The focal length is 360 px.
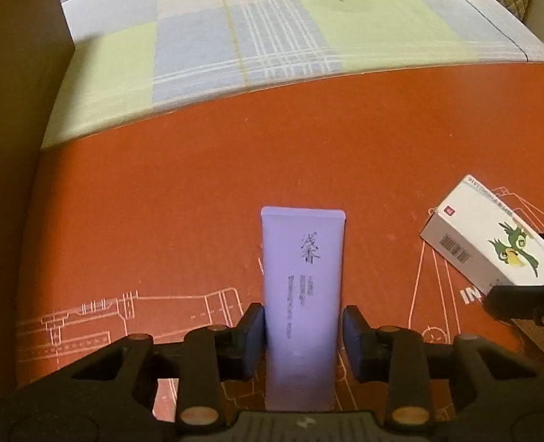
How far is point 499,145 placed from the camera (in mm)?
226

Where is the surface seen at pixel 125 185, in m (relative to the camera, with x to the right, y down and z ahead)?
(-0.092, -0.022, 0.213)

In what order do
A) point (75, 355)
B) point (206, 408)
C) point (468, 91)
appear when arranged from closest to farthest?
1. point (206, 408)
2. point (75, 355)
3. point (468, 91)

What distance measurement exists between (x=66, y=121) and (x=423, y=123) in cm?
27.1

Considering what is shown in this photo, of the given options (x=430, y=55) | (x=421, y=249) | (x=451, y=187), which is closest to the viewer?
(x=421, y=249)

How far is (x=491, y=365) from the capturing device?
7.4 centimetres

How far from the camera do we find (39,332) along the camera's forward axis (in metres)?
0.167

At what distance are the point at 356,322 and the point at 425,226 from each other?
8.4 cm

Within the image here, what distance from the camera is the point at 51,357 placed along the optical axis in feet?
0.525

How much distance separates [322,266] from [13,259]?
0.605 feet

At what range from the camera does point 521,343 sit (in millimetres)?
155

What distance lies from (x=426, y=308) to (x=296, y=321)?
0.248 ft

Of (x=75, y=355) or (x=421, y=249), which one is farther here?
(x=421, y=249)

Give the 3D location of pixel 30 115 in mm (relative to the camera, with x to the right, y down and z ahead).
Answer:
(-179, -77, 213)

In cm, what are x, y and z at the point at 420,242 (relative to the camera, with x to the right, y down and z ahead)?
(8.3, 1.2, 18.9)

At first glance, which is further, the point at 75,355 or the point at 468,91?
the point at 468,91

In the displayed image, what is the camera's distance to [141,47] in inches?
11.27

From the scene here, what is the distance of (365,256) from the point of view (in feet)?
0.612

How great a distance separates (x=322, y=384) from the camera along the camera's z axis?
0.139 meters

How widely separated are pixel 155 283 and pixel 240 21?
25.2cm

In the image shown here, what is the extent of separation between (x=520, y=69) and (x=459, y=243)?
0.825 ft

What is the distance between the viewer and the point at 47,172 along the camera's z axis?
0.730 ft

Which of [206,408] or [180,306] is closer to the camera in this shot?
[206,408]
